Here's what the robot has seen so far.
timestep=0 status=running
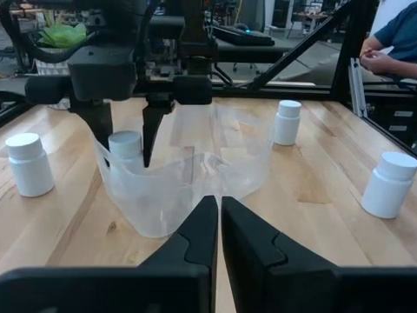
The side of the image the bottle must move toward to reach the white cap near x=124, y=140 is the left.
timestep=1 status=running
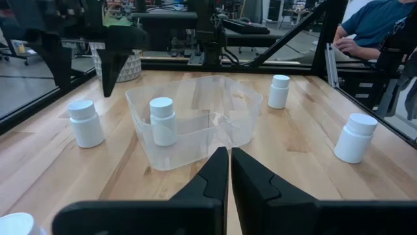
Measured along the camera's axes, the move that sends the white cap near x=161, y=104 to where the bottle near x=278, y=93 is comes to 228 mm right, 37 mm up and 161 mm forward.
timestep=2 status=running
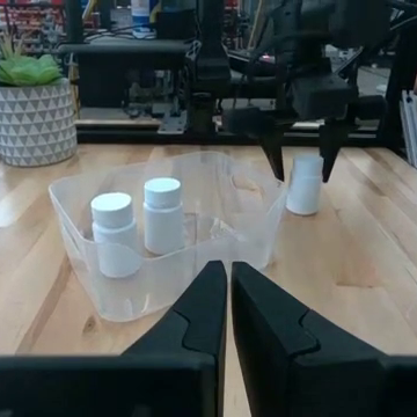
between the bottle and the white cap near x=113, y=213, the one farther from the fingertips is the bottle.
